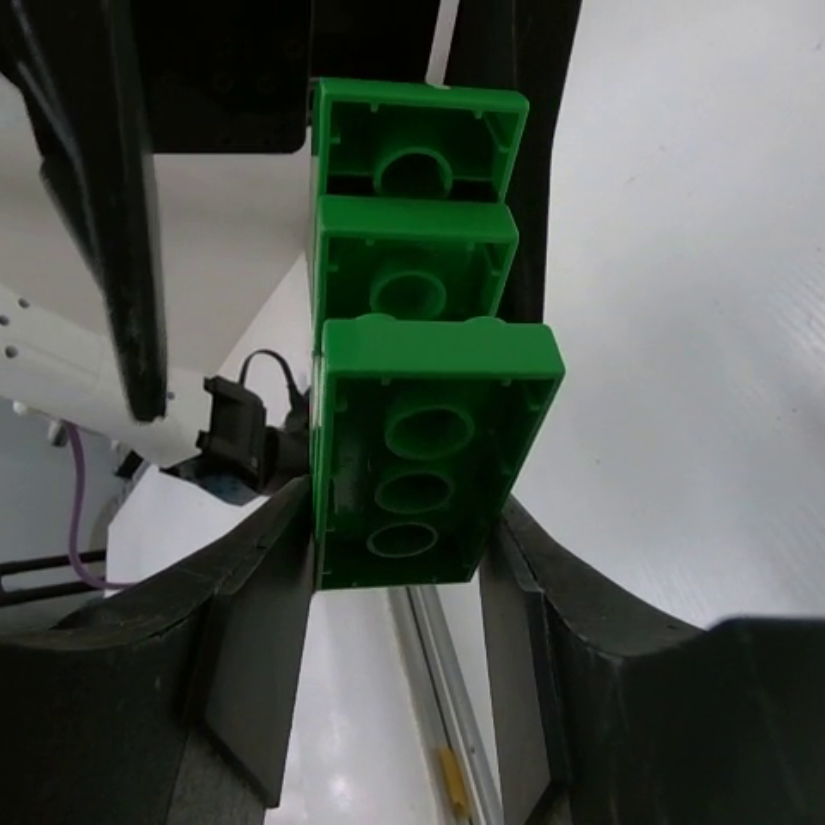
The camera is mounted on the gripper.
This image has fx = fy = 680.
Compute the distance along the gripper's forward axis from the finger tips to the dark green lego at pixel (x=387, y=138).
1.2 centimetres.
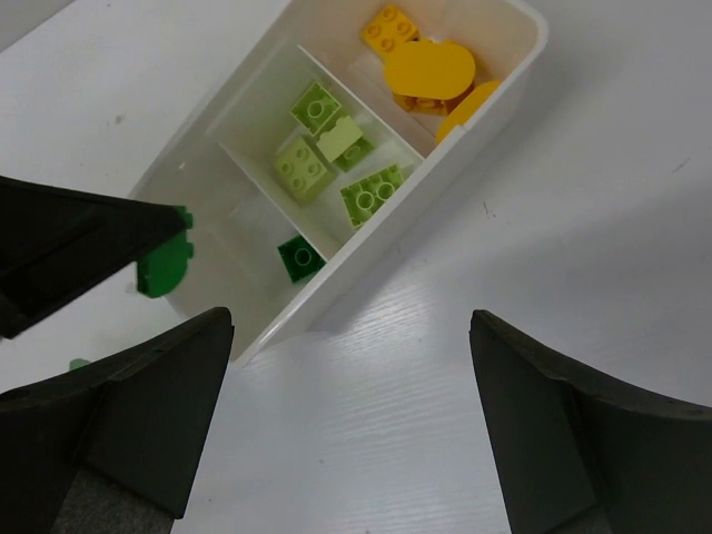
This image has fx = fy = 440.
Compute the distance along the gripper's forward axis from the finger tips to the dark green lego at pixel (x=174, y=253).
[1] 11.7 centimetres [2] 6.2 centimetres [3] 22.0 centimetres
[2]
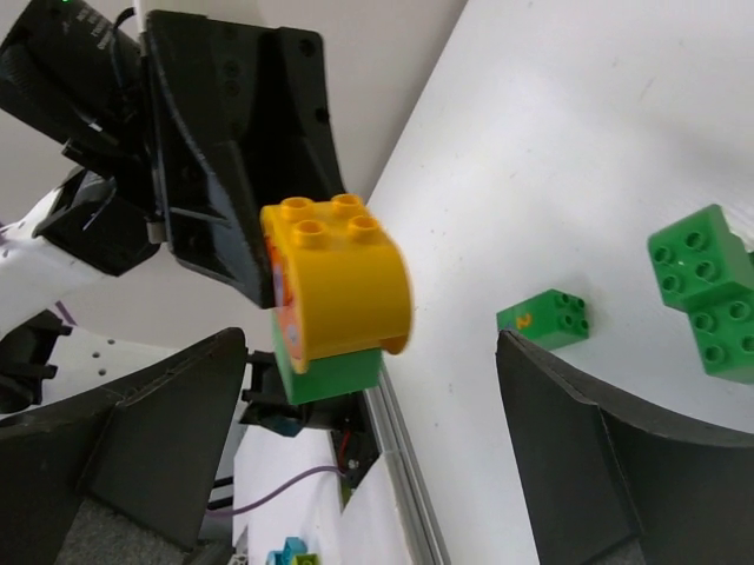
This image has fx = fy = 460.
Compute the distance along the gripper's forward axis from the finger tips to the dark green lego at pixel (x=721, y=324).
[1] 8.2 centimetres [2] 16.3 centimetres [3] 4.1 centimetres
[3]
